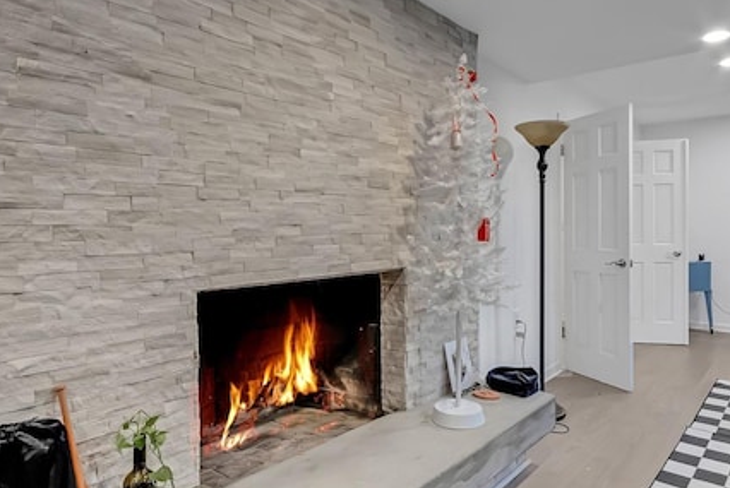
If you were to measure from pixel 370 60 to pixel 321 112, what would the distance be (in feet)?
1.34

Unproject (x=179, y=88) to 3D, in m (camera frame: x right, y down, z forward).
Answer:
(-0.55, -0.47, 1.61)

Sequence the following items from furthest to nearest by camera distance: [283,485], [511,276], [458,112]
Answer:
[511,276] → [458,112] → [283,485]

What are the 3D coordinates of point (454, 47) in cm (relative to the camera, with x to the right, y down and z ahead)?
(49, -107, 277)

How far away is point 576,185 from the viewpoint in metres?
4.17

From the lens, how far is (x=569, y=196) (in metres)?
4.23

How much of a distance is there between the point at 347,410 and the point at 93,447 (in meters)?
1.41

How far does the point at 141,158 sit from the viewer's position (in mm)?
1532

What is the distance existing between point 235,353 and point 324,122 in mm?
1032

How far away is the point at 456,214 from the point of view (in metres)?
2.34

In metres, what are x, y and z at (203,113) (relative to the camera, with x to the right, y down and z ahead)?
(-0.50, -0.41, 1.67)

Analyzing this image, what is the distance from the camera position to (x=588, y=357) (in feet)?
13.2

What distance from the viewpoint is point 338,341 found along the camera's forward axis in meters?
2.67

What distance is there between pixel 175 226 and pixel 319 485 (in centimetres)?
100

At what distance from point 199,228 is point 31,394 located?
0.61 m

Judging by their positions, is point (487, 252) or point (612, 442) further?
point (612, 442)

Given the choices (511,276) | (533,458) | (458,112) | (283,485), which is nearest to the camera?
(283,485)

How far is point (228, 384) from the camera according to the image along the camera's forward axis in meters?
2.24

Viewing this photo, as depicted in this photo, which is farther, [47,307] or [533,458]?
[533,458]

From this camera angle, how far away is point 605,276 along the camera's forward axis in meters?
3.86

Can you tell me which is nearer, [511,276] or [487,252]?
[487,252]

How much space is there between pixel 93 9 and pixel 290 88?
67 cm

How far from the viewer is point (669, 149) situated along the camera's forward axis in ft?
17.0
